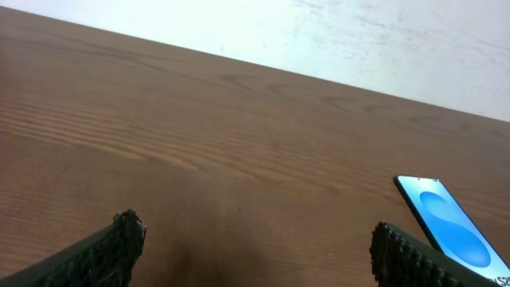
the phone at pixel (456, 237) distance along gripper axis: 0.149 m
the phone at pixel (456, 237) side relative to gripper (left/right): right
